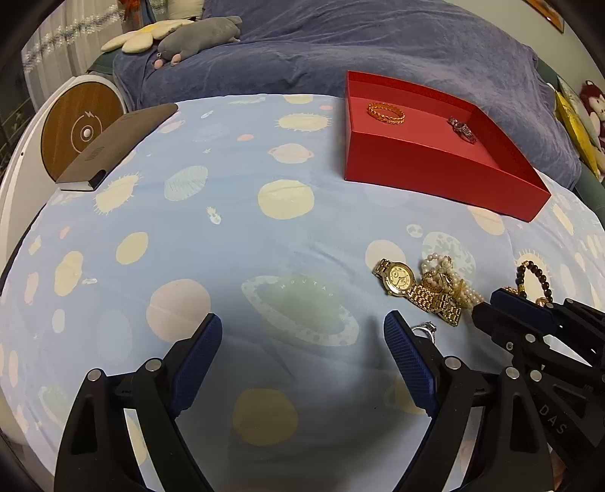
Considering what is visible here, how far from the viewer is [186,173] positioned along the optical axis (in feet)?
0.666

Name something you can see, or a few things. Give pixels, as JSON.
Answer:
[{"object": "blue-covered sofa", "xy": [340, 49]}, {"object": "brown case", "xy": [113, 148]}, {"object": "silver ring", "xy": [425, 329]}]

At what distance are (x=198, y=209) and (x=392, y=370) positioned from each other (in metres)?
0.182

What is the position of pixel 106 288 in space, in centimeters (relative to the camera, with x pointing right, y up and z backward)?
(-15.6, -2.7, -13.5)

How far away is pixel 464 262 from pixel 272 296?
14.7 cm

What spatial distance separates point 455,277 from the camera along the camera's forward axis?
5.36 inches

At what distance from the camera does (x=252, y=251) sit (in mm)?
155

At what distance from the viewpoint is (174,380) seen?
6.4cm

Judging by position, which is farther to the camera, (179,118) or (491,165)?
(179,118)

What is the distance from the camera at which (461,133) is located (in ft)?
0.892

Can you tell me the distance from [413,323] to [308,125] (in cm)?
24.2

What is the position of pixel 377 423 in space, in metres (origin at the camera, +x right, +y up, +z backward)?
(0.040, -0.091, -0.098)

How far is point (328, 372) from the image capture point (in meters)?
0.115

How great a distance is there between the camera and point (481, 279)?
0.476 feet

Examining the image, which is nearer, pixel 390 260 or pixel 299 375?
pixel 299 375

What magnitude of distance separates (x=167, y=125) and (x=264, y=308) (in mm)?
326

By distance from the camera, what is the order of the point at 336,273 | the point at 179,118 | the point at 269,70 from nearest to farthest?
the point at 336,273, the point at 179,118, the point at 269,70

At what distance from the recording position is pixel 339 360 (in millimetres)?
118
